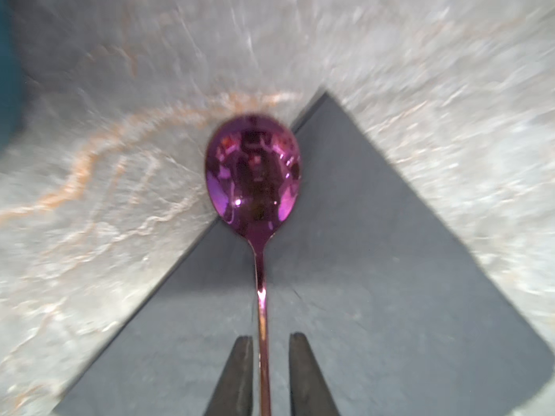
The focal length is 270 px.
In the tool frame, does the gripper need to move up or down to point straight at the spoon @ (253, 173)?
Up.
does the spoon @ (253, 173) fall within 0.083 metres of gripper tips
Yes.
